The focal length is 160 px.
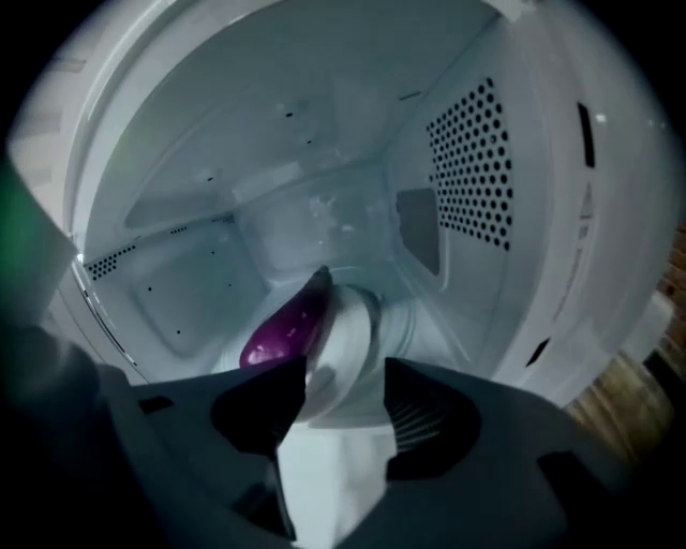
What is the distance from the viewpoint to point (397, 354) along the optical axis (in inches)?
5.00

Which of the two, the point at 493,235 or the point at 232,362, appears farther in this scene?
the point at 232,362

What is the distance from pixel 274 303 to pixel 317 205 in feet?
0.623

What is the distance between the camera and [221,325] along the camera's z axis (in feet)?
0.641

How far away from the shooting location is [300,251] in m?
0.309

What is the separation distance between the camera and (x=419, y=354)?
117mm

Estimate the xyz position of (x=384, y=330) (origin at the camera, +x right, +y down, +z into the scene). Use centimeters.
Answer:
(4.0, 5.6, 15.6)

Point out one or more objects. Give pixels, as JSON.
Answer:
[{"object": "purple eggplant", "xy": [282, 327]}, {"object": "white dish", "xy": [349, 331]}]

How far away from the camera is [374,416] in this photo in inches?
3.88

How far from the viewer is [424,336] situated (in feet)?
0.422

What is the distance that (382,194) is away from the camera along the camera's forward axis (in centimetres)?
25.4

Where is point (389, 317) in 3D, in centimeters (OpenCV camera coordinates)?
(4.8, 4.7, 16.8)

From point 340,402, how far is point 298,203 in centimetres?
29.3

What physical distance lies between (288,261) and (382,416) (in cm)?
29.4

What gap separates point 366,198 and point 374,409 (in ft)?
0.924

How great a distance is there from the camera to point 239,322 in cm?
22.7

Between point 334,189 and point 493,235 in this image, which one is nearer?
point 493,235
